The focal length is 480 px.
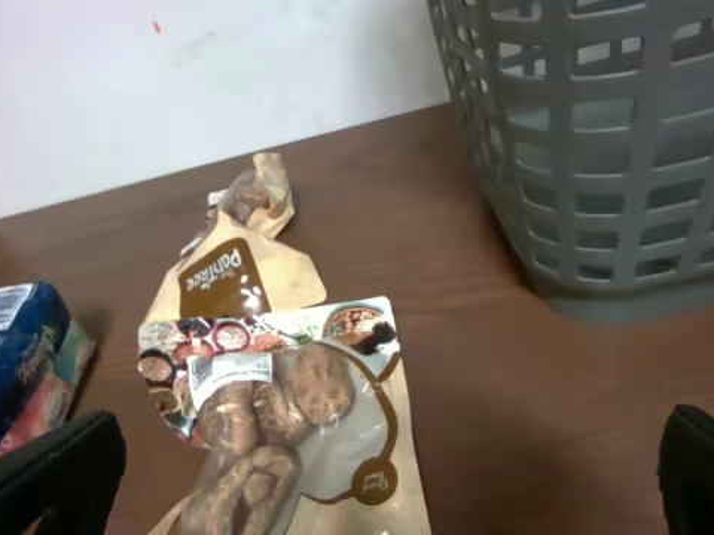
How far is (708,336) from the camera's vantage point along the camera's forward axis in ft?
0.88

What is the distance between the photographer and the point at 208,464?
24.5cm

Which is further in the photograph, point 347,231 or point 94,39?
point 94,39

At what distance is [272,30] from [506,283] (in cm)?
40.0

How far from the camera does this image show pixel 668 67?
16.4 centimetres

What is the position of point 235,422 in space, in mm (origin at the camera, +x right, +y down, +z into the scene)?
(-61, 78, 240)

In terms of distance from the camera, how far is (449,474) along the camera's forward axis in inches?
9.66

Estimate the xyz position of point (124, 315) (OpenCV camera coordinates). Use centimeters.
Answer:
(-20.5, 4.2, 42.1)

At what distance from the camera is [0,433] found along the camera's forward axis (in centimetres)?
28.1

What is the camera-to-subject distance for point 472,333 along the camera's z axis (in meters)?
0.31

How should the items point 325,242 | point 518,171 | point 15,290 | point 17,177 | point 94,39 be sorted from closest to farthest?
point 518,171 → point 15,290 → point 325,242 → point 94,39 → point 17,177

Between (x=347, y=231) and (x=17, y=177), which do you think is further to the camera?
(x=17, y=177)

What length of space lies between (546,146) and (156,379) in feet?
0.77

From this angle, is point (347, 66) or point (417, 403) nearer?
point (417, 403)

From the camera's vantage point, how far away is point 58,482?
0.08 m

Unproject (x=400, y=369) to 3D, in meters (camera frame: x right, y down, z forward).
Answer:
(0.027, 0.062, 0.297)

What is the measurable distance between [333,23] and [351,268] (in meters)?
0.31

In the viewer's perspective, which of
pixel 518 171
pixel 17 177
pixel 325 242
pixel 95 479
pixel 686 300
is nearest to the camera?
pixel 95 479

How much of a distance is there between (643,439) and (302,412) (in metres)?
0.17

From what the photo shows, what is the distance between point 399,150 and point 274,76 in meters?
0.18

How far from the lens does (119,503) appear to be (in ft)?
0.91

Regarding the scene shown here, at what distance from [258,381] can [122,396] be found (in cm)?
15.3

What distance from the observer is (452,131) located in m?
0.53
